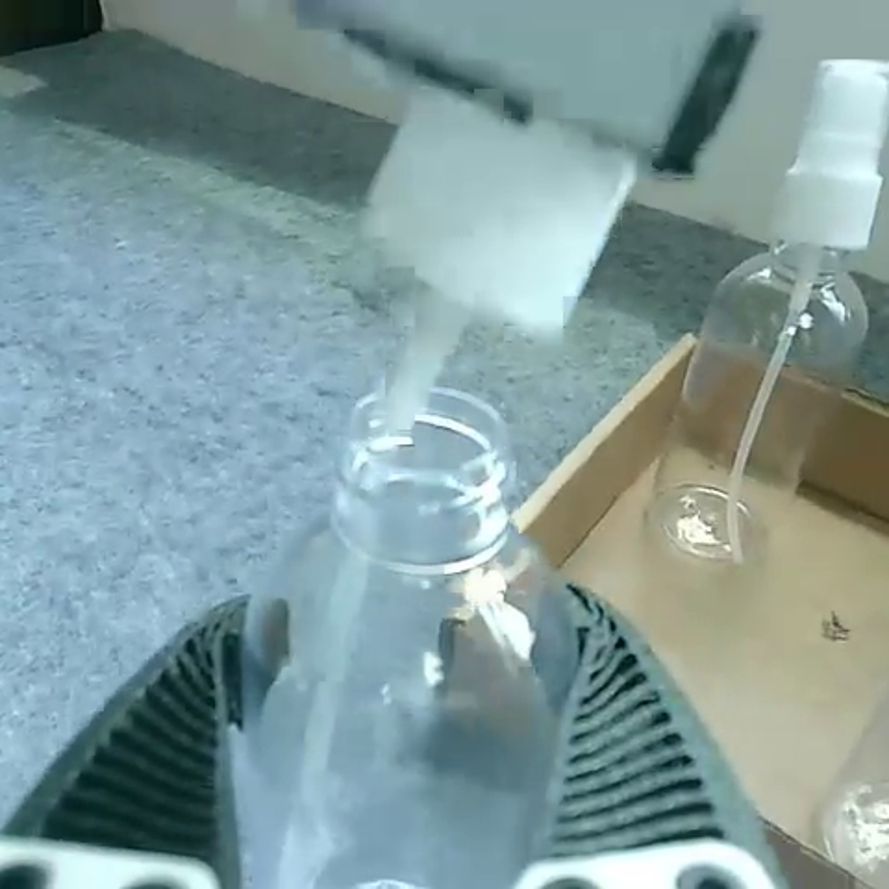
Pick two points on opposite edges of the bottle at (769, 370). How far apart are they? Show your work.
Actual size: about 14.9 cm
Edge pixels: (701, 564), (879, 61)
Size in pixels = sqrt((879 - 701)^2 + (564 - 61)^2) = 534 px
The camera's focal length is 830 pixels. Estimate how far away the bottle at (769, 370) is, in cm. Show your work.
Depth = focal length * actual size / size in pixels = 830 * 14.9 / 534 = 23.2 cm
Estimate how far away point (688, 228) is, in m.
0.447
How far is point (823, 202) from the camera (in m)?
0.202
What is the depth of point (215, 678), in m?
0.100
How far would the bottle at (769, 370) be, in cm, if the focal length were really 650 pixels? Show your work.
Depth = focal length * actual size / size in pixels = 650 * 14.9 / 534 = 18.1 cm
